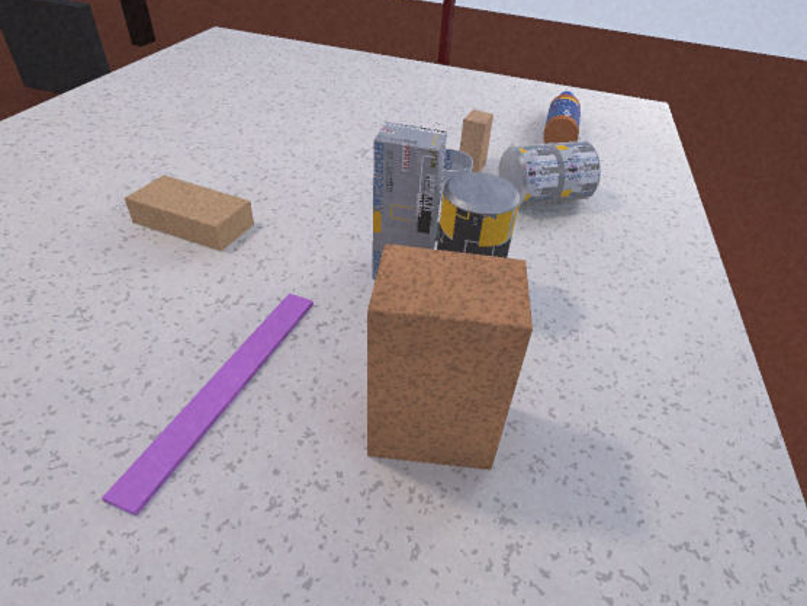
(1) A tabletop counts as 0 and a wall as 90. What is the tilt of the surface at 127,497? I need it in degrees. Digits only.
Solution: 1
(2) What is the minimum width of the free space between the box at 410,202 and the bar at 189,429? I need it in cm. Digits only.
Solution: 6.7
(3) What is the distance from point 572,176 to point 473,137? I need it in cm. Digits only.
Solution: 14.2
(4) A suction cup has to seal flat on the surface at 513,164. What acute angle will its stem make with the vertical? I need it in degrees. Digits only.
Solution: 89
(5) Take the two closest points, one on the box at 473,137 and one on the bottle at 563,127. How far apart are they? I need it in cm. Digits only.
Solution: 11.4
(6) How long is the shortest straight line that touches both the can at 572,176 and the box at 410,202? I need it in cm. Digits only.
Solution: 15.1
